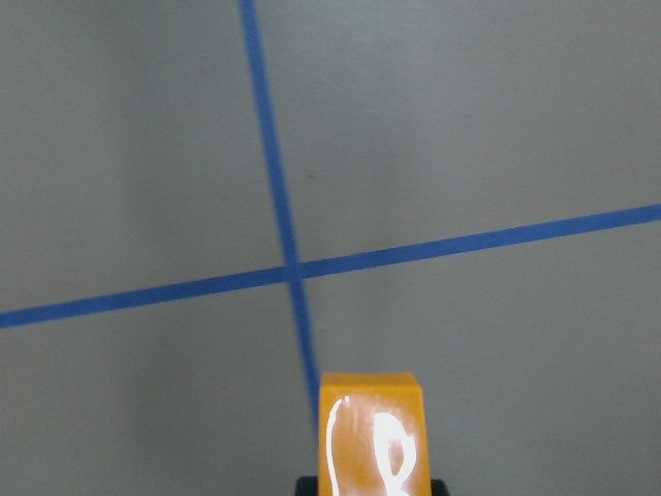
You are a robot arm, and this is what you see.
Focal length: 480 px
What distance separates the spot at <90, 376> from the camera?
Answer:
295 millimetres.
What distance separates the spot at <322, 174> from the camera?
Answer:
291 millimetres.
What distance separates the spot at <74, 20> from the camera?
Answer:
291 millimetres.
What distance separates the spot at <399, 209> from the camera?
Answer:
291 millimetres.
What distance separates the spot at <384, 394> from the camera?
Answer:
139 millimetres.
